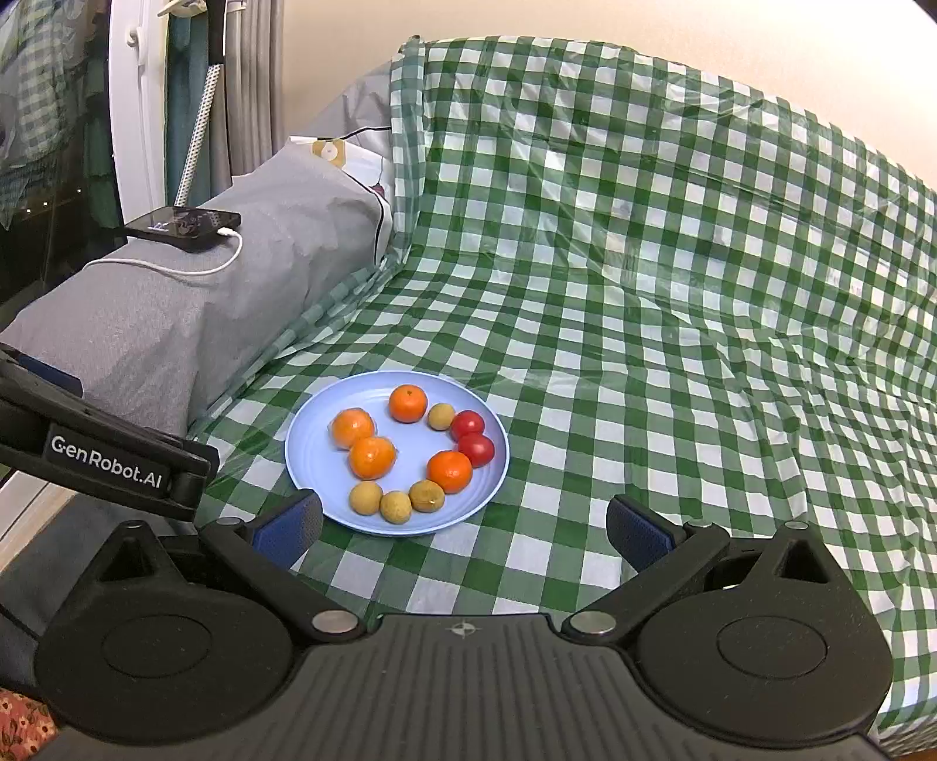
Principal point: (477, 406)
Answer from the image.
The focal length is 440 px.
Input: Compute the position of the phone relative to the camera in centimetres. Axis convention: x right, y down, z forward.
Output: (-28.9, -17.0, 36.4)
